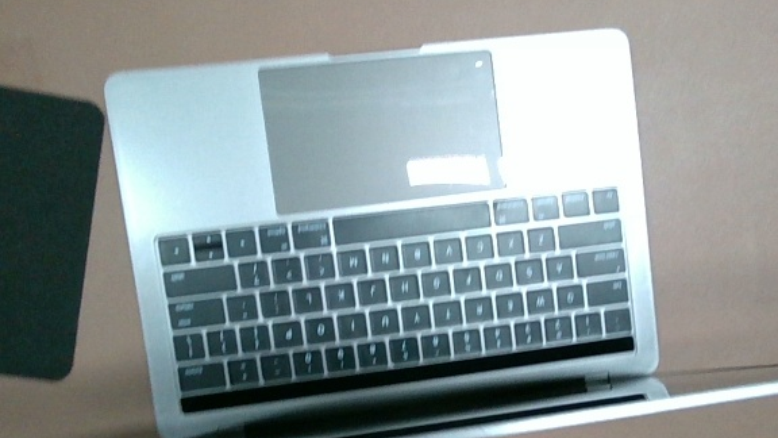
Q: The laptop at (368, 230) — how wide is it in reality?
A: 8.0 inches.
Q: Measured side to side, is the keyboard at (338, 302) larger than 2 inches?
A: Yes.
Q: Measure the keyboard at (338, 302) to the laptop at (368, 230), straight line.
A: 1.8 inches.
